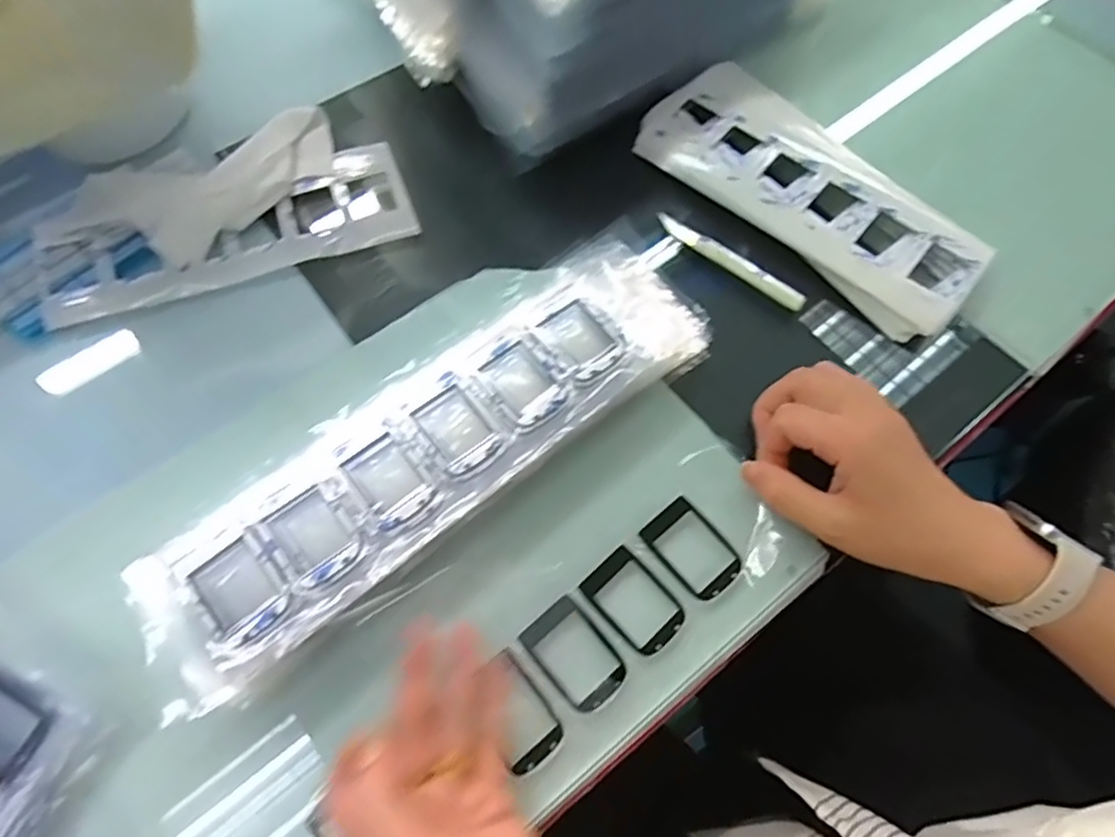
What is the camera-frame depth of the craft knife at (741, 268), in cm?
42.1
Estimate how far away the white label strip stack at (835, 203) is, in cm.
43.2
